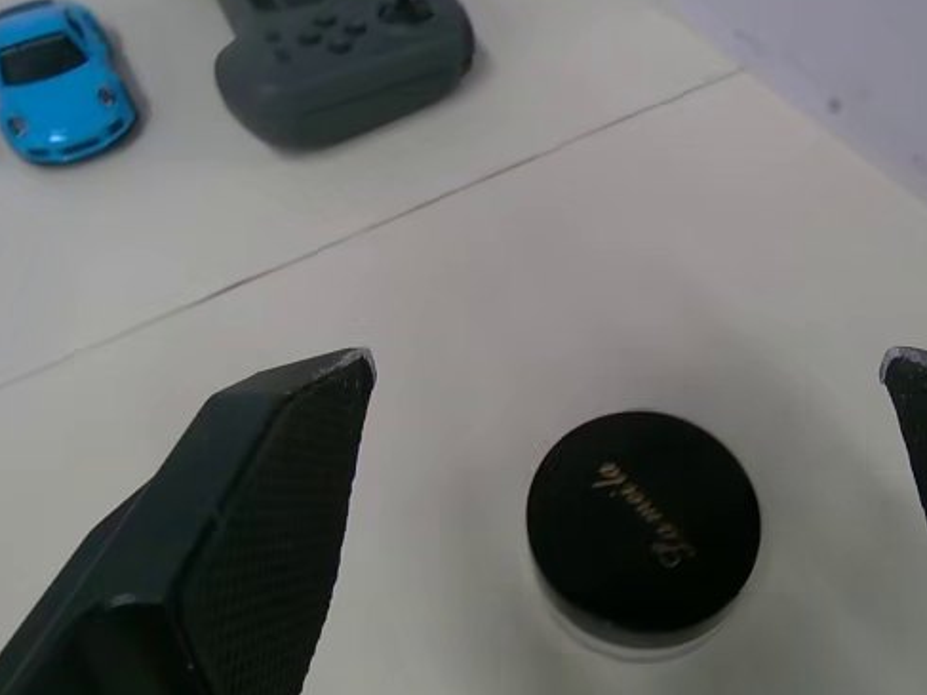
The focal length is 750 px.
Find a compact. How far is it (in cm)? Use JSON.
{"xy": [644, 513], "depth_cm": 15.9}
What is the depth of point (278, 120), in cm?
26.6
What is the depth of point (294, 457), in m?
0.07
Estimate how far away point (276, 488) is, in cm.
6.9
